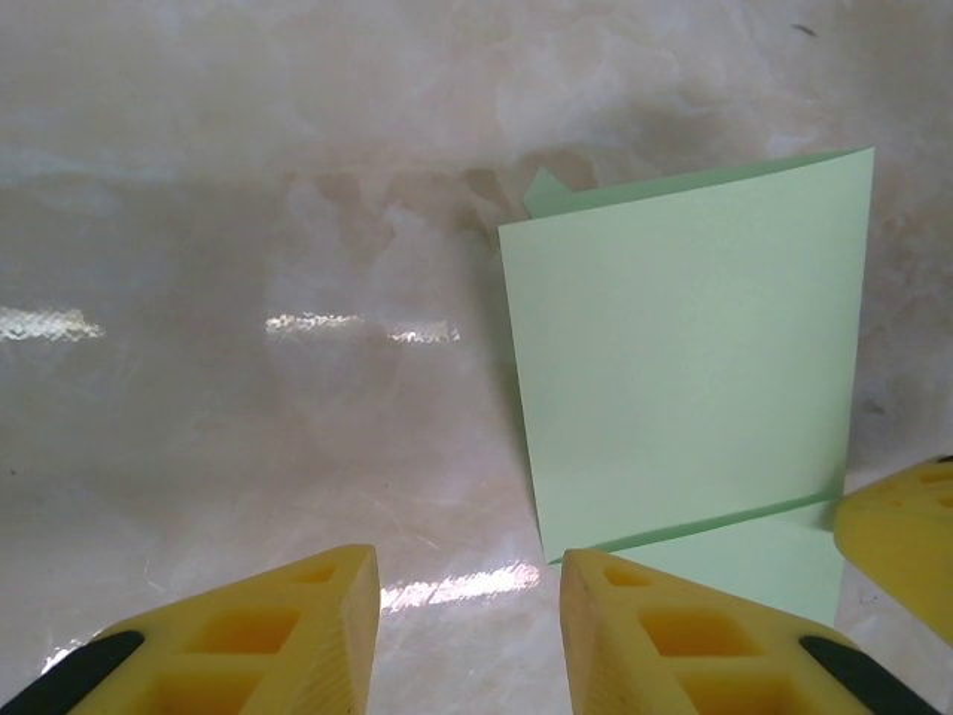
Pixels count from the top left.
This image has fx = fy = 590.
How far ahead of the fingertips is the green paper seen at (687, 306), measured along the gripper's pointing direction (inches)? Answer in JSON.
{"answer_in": 2.3}

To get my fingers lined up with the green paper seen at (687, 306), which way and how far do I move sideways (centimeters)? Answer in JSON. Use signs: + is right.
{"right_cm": 5.0}

